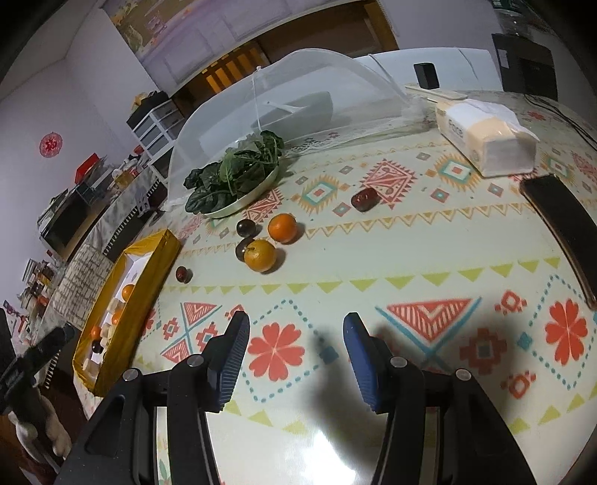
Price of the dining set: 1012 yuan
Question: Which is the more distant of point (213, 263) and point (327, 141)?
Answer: point (327, 141)

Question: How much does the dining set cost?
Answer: 1012 yuan

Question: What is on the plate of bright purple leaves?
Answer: The leaves are dark green, not purple.

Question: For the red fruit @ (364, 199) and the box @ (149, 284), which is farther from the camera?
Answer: the box

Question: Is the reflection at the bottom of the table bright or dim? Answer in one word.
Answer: Bright

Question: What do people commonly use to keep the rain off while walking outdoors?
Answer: An umbrella

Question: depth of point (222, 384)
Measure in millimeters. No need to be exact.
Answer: 70 mm

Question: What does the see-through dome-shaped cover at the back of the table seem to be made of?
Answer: Thin mesh or netting

